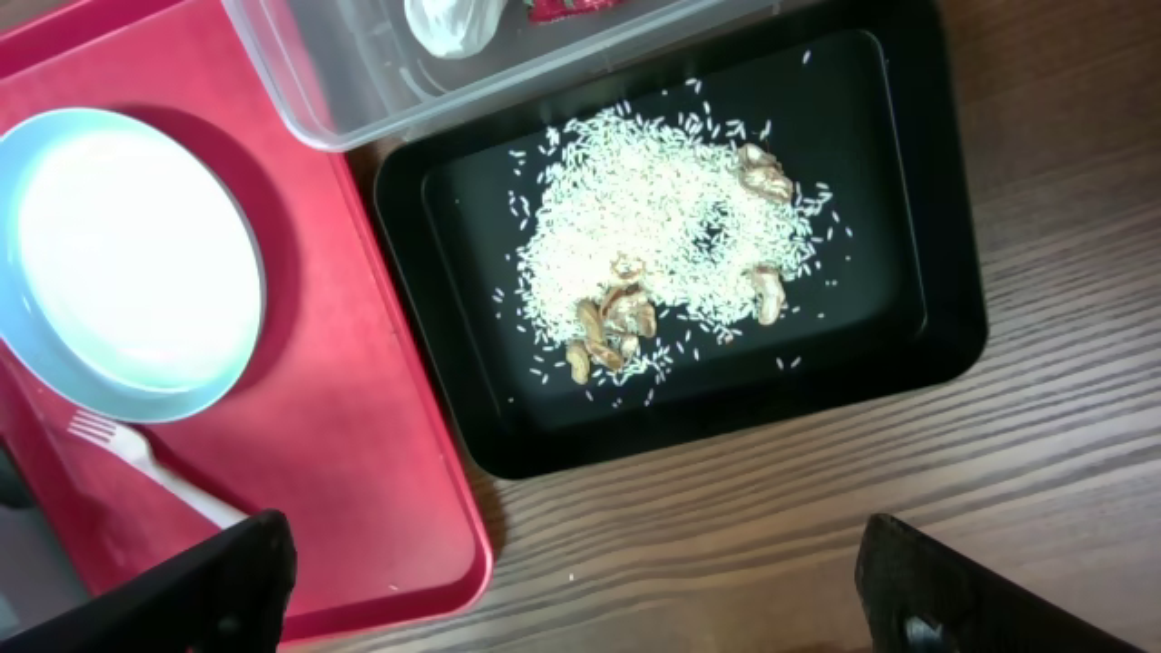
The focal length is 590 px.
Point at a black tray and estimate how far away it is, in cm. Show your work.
Location: (860, 107)
Edge pixels: (405, 303), (961, 173)
Apparent span = sqrt((961 - 405)^2 + (303 - 173)^2) = 571 px
Physical span ≈ 27.8 cm
Distance = focal length * physical span / apparent span = 590 * 27.8 / 571 = 28.7 cm
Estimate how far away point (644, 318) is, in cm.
32.8
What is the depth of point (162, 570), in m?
0.070
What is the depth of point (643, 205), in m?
0.315
